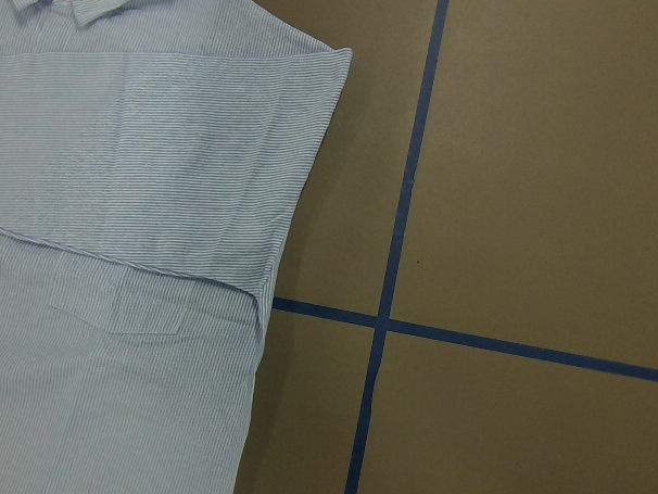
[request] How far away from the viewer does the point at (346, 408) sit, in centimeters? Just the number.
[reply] 41.3
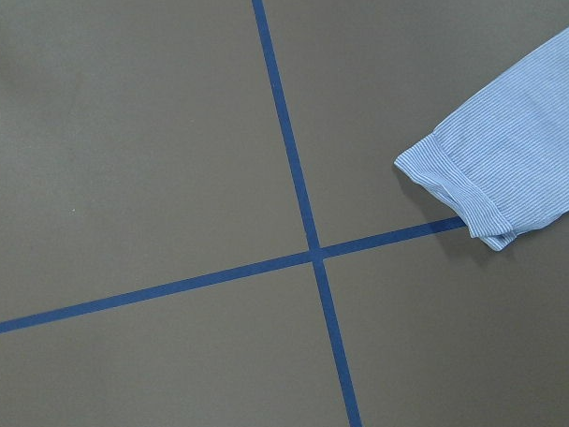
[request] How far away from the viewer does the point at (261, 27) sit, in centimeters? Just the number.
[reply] 42.2
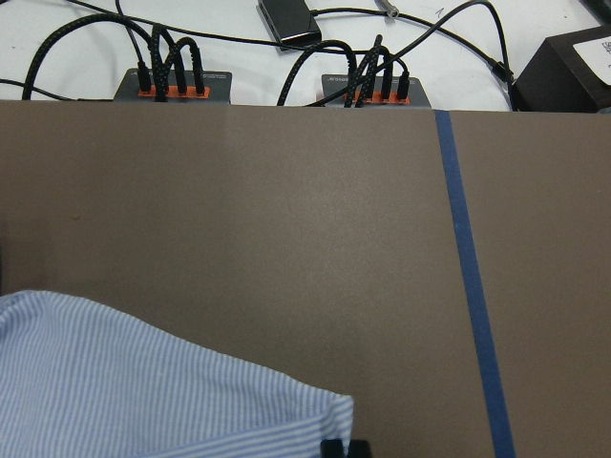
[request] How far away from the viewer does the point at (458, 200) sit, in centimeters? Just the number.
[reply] 26.6
